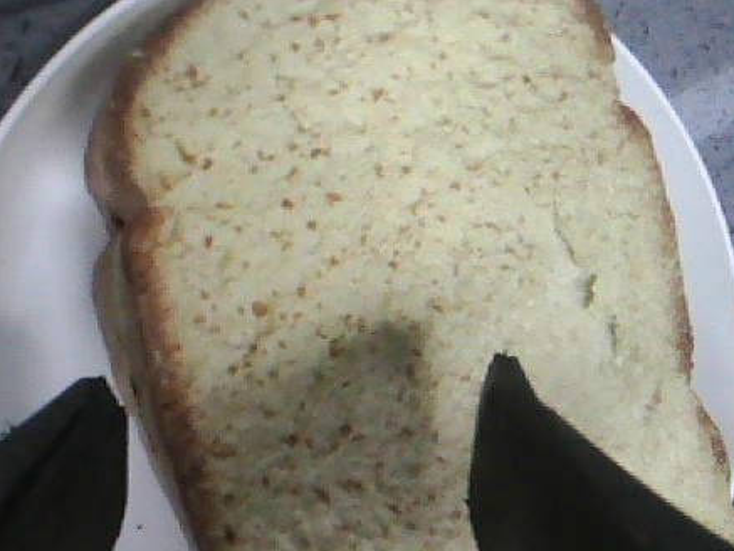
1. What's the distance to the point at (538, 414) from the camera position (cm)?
About 11.2 centimetres from the camera.
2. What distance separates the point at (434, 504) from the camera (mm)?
145 millimetres from the camera.
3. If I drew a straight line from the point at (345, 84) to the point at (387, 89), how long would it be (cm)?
Just about 0.8 centimetres.
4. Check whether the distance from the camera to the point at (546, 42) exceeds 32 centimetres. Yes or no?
no
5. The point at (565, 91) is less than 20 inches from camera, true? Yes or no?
yes
